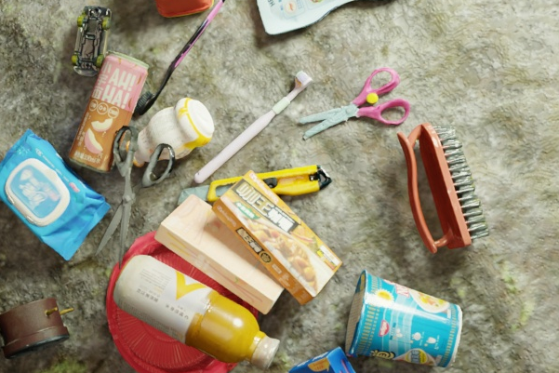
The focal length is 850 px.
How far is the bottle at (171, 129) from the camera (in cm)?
104.6
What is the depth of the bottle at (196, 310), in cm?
94.5
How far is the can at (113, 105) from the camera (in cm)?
106.9
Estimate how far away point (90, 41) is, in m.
1.079
